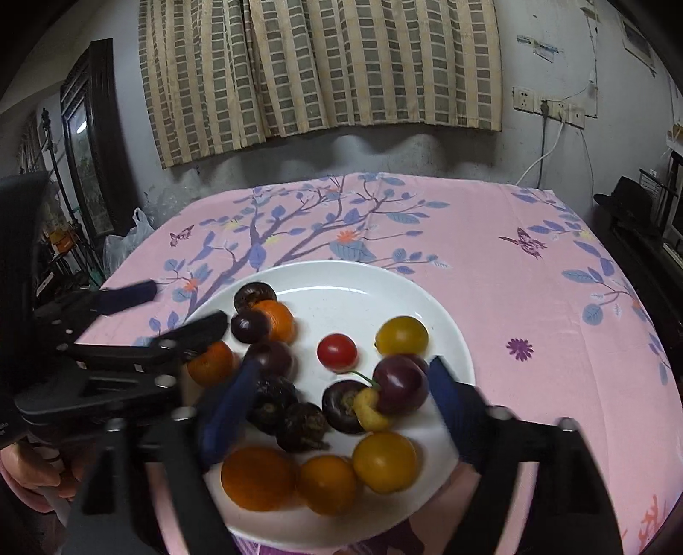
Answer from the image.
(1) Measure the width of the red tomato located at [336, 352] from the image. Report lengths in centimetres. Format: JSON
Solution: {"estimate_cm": 3.0}
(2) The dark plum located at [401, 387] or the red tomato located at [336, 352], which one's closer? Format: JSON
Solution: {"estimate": "dark plum"}
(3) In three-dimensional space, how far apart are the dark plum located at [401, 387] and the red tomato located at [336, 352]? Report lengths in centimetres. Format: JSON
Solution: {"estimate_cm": 5.9}
